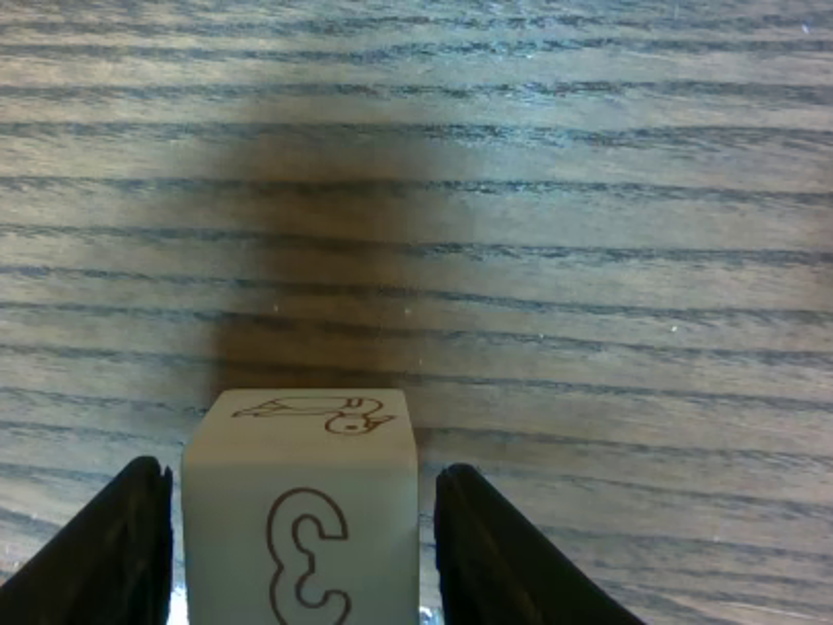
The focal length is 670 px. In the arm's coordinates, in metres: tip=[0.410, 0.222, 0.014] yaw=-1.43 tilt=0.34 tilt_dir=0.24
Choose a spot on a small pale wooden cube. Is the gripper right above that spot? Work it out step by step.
Small pale wooden cube: pixel (293, 482)
Spot straight below the gripper: (317, 496)
Gap right in the image: about -0.002 m
Gap up in the image: about 0.008 m
Image right, in the arm's axes = (cos(yaw), sin(yaw)) = (cos(-1.43), sin(-1.43)) = (0.140, -0.990)
Image up, in the arm's axes = (-sin(yaw), cos(yaw)) = (0.990, 0.140)
Move = gap right * image right + gap up * image up = -0.002 * (0.140, -0.990) + 0.008 * (0.990, 0.140) = (0.008, 0.003) m
Goal = tip + move = (0.410, 0.222) + (0.008, 0.003) = (0.418, 0.225) m
Length of the move = sqrt(0.008^2 + 0.003^2) = 0.009 m
Lined up (within 0.02 m)? 0.009 < 0.02, so yes
